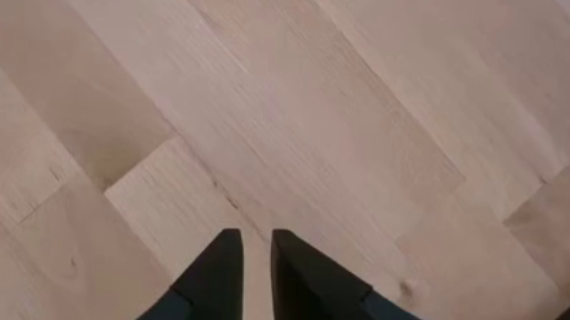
For this image, is the camera closer to the spot at column 326, row 315 or not, when compared with the spot at column 301, row 20? True or false?
True
From this vantage point, how far off is the spot at column 423, row 225?
Approx. 9.3 inches
What is the range offset of the spot at column 447, row 247 behind the spot at column 40, row 207?
Approx. 1.3 inches
More than 10 inches between the camera and the spot at column 92, row 147? True or false?
False
Work out how far the spot at column 499, row 255 is from the camera's viewpoint.
Approx. 9.6 inches
Please determine how far apart the spot at column 92, row 147 and the spot at column 447, row 247 are.
Approx. 7.1 inches
